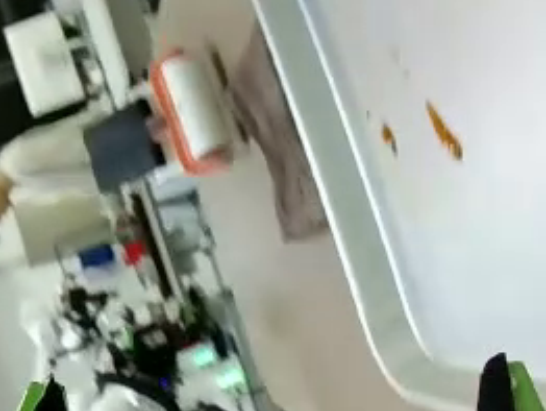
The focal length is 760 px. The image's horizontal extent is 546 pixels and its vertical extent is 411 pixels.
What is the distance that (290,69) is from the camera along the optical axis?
0.489 meters

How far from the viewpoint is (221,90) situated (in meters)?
0.781

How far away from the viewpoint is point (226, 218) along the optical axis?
106.3 centimetres

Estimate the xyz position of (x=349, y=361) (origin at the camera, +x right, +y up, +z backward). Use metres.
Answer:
(0.070, -0.138, -0.669)

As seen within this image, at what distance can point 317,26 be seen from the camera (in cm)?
47.3

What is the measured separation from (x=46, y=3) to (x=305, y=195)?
582.9 centimetres

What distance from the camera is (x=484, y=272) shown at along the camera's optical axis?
367 millimetres

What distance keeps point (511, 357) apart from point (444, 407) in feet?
0.155

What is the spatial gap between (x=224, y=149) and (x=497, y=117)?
0.480m

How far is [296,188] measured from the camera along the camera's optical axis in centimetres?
62.8

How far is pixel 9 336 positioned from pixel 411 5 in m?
5.479

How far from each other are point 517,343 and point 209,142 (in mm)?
455

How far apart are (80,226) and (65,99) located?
1014 mm

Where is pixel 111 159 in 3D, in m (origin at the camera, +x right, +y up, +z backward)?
(-0.170, 0.048, -0.794)

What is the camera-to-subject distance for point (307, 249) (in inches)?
26.97

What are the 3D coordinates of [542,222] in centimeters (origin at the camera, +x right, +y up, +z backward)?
(11.2, -0.8, -30.3)

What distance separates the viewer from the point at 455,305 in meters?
0.410

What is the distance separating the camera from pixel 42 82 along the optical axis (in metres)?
4.884
